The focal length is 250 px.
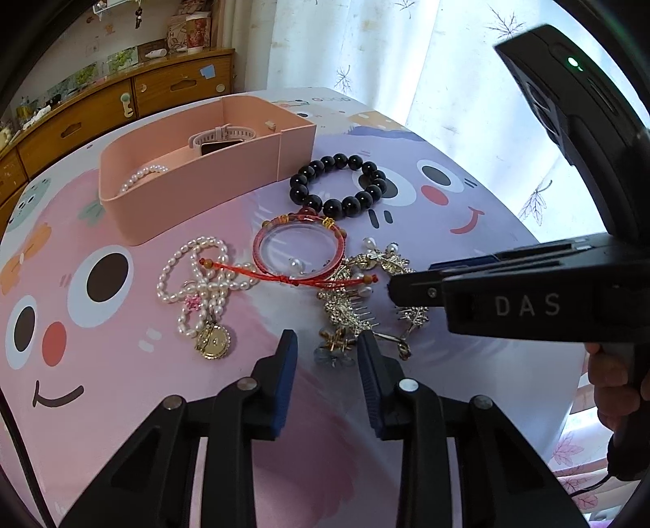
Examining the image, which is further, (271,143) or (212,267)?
(271,143)

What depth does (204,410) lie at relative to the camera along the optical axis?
0.07 meters

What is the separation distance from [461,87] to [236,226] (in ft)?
1.13

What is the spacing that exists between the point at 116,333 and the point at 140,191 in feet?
0.29

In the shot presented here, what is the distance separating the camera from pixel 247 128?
0.740ft

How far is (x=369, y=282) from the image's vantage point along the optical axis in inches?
5.92

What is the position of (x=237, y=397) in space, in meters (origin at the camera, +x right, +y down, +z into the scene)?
(-0.027, 0.038, 0.068)

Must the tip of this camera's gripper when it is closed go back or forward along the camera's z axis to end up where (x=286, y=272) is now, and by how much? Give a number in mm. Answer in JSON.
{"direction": "forward", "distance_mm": 25}

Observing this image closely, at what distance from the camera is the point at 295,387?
0.12 metres

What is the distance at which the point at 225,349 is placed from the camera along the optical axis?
11.9cm

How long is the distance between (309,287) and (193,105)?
1.321 ft

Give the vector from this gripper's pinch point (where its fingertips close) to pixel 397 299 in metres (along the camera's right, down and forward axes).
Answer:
(0.042, -0.021, 0.007)

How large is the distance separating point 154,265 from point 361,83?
46.8 centimetres

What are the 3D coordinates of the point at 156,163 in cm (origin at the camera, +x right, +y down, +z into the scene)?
(-17.8, -12.0, 20.2)

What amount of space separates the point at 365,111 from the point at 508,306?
43.3 centimetres

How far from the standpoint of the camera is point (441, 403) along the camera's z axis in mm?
65

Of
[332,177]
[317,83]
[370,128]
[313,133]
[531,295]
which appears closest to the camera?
[531,295]

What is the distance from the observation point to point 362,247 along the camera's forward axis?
0.582 feet

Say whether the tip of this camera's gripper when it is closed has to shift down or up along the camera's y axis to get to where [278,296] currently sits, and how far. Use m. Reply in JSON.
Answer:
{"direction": "up", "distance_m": 0.022}

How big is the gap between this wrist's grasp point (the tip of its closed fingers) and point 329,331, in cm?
0.9

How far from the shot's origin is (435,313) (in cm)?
15.6

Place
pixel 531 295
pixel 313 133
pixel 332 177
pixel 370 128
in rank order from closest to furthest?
pixel 531 295 → pixel 313 133 → pixel 332 177 → pixel 370 128

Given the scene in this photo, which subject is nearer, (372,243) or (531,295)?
(531,295)

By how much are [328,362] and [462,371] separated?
8.9cm

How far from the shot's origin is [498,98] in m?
0.20

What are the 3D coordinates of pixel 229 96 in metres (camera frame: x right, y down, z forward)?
(-0.106, -0.203, 0.214)
